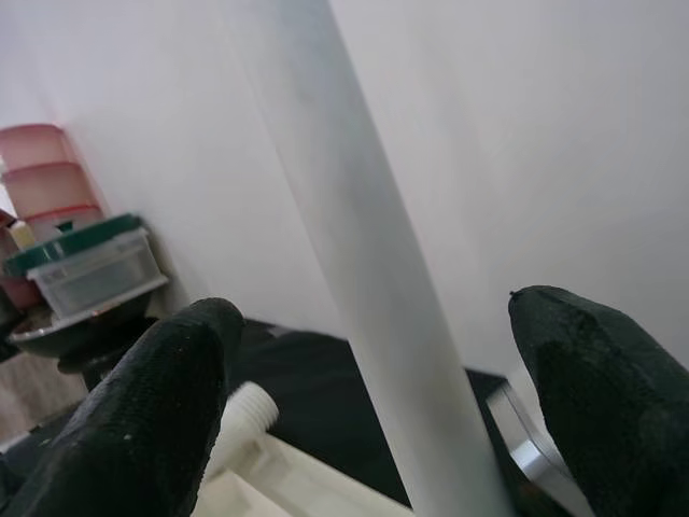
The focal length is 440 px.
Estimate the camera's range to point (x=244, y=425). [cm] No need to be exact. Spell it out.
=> Forty-five centimetres.
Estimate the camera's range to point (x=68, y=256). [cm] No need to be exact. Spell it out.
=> One hundred five centimetres.
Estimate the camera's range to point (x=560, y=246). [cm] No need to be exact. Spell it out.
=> Forty-two centimetres.
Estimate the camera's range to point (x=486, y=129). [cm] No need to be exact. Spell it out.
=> Forty-two centimetres.
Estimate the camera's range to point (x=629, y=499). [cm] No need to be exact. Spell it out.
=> Six centimetres.
